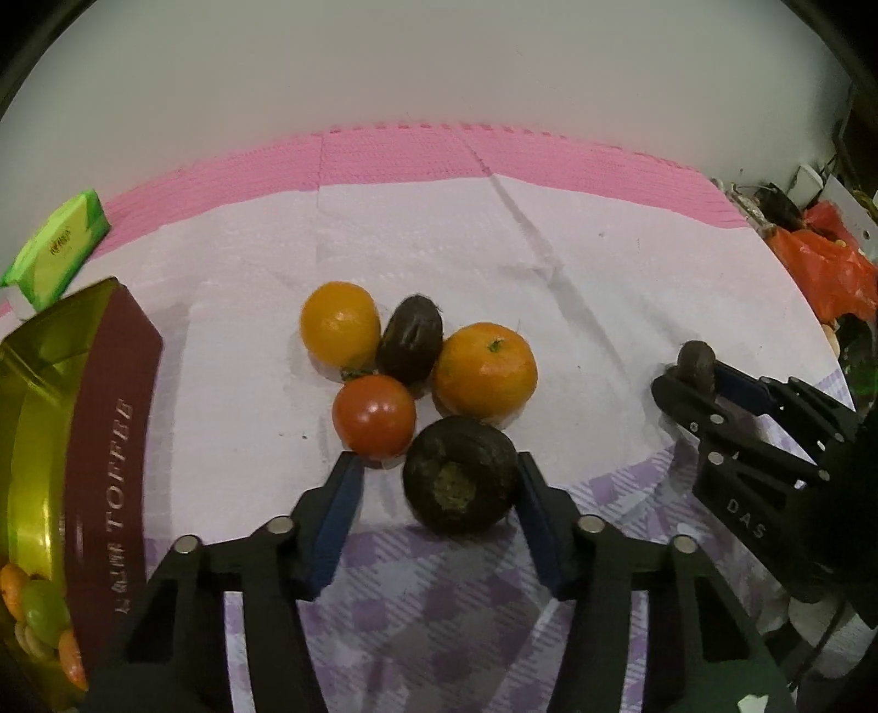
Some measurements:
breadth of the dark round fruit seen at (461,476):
3.9 cm.
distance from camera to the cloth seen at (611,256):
21.6 cm.
